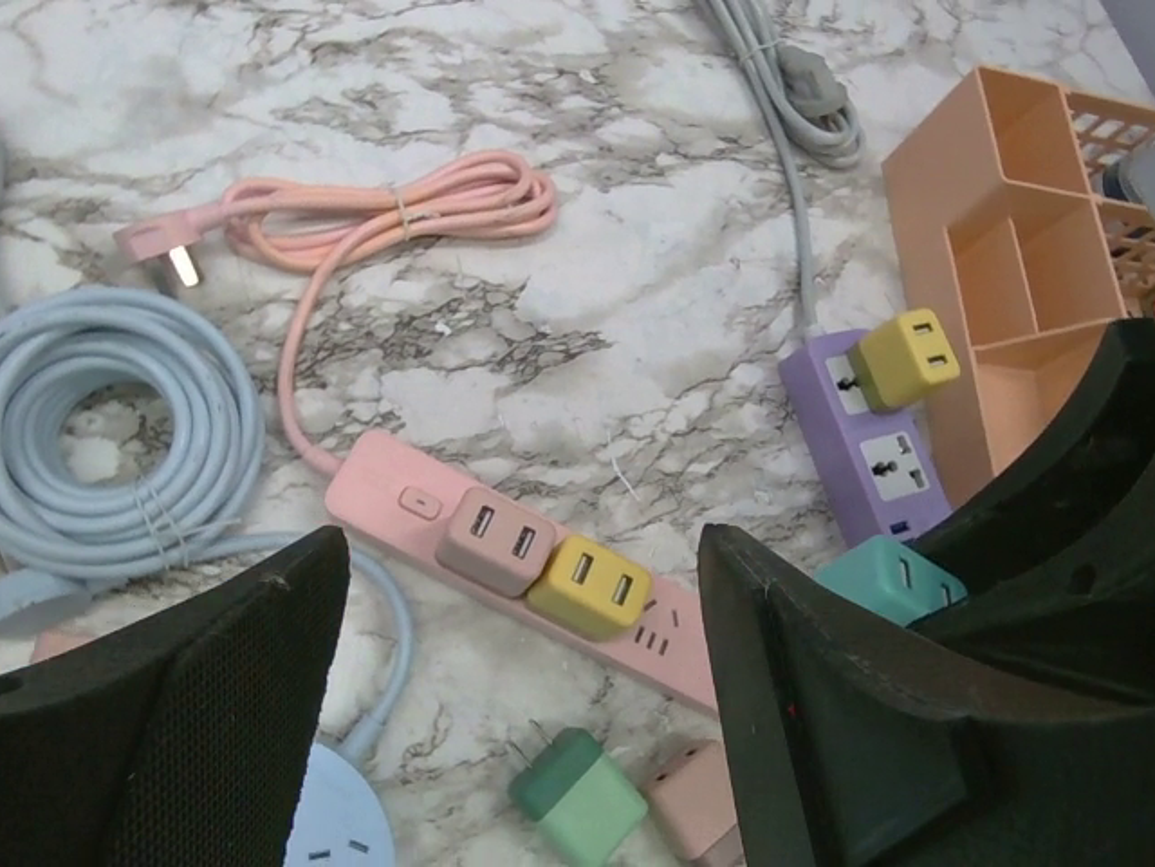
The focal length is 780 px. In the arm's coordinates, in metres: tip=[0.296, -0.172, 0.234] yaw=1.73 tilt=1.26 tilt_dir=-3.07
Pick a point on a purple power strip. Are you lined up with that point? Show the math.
Purple power strip: pixel (870, 456)
Going straight down, the gripper lands at: (414, 654)
Error right in the picture ~ 0.232 m
Error up in the picture ~ 0.106 m
Picture right, in the arm's axes = (cos(yaw), sin(yaw)) = (cos(1.73), sin(1.73)) = (-0.159, 0.987)
Picture up, in the arm's axes = (-sin(yaw), cos(yaw)) = (-0.987, -0.159)
Move = error right * picture right + error up * picture up = 0.232 * (-0.159, 0.987) + 0.106 * (-0.987, -0.159) = (-0.142, 0.212) m
Target = tip + move = (0.296, -0.172) + (-0.142, 0.212) = (0.154, 0.040) m
Length of the move = sqrt((-0.142)**2 + 0.212**2) = 0.255 m
Lined up (within 0.02 m)? 0.255 >= 0.02, so no
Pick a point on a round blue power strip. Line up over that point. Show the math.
Round blue power strip: pixel (349, 820)
Going straight down, the gripper lands at: (414, 654)
Error right in the picture ~ -0.021 m
Error up in the picture ~ -0.062 m
Picture right, in the arm's axes = (cos(yaw), sin(yaw)) = (cos(1.73), sin(1.73)) = (-0.159, 0.987)
Picture up, in the arm's axes = (-sin(yaw), cos(yaw)) = (-0.987, -0.159)
Move = error right * picture right + error up * picture up = -0.021 * (-0.159, 0.987) + (-0.062) * (-0.987, -0.159) = (0.065, -0.011) m
Target = tip + move = (0.296, -0.172) + (0.065, -0.011) = (0.361, -0.183) m
Length of the move = sqrt(0.065**2 + (-0.011)**2) = 0.066 m
Lined up to begin with (within 0.02 m)? 0.066 >= 0.02, so no
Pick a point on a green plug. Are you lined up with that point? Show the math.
Green plug: pixel (572, 793)
Going straight down, the gripper lands at: (414, 654)
Error right in the picture ~ 0.068 m
Error up in the picture ~ -0.055 m
Picture right, in the arm's axes = (cos(yaw), sin(yaw)) = (cos(1.73), sin(1.73)) = (-0.159, 0.987)
Picture up, in the arm's axes = (-sin(yaw), cos(yaw)) = (-0.987, -0.159)
Move = error right * picture right + error up * picture up = 0.068 * (-0.159, 0.987) + (-0.055) * (-0.987, -0.159) = (0.043, 0.076) m
Target = tip + move = (0.296, -0.172) + (0.043, 0.076) = (0.339, -0.096) m
Length of the move = sqrt(0.043**2 + 0.076**2) = 0.087 m
Lined up (within 0.02 m)? 0.087 >= 0.02, so no
